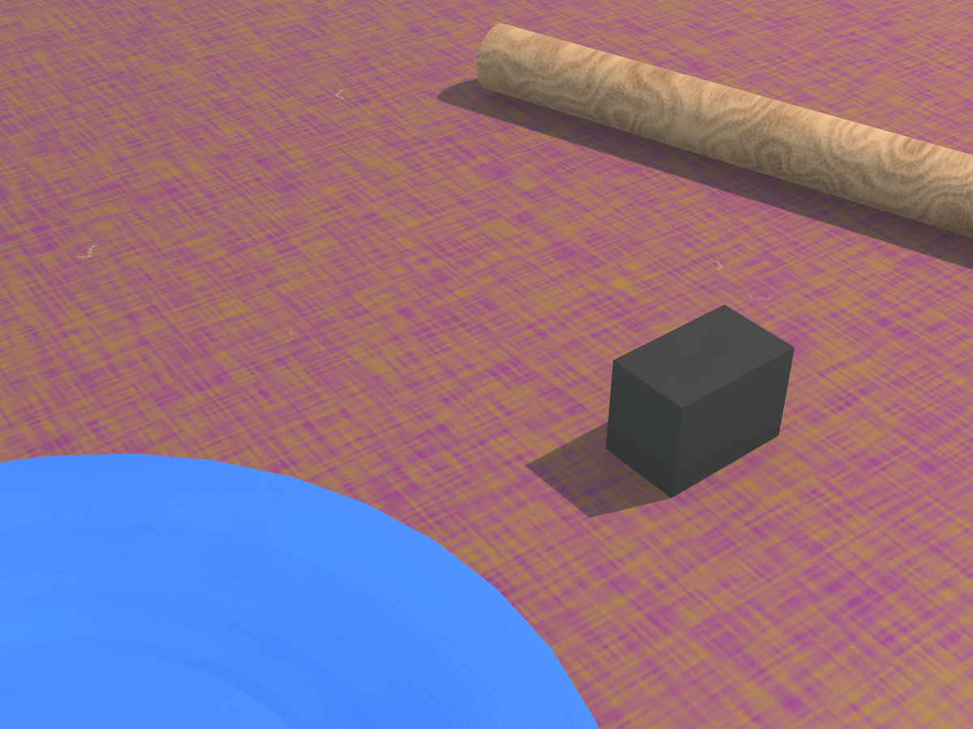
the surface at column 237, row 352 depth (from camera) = 39.3 cm.
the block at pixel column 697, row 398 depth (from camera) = 33.2 cm.
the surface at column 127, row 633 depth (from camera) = 30.2 cm.
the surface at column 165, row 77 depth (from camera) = 53.3 cm.
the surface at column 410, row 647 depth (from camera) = 29.0 cm.
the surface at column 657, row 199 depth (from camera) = 46.4 cm.
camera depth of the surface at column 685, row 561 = 32.9 cm.
